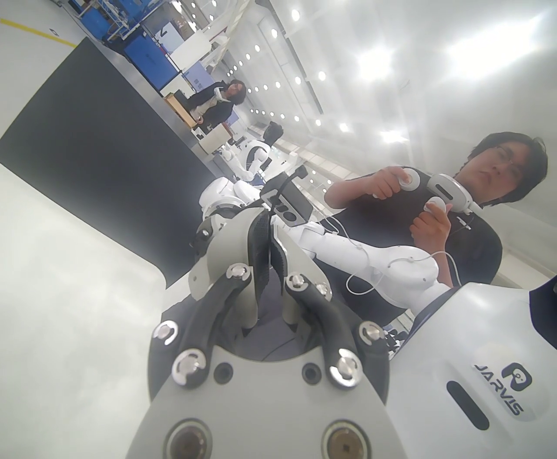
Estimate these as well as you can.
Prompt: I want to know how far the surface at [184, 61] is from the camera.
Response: It's roughly 185.0 inches from the lens.

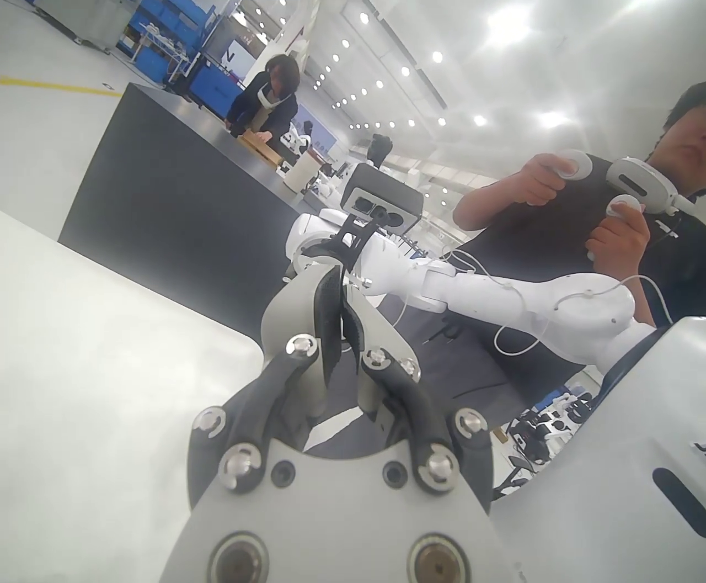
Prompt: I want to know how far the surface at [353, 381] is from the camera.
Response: It's roughly 25.3 inches from the lens.

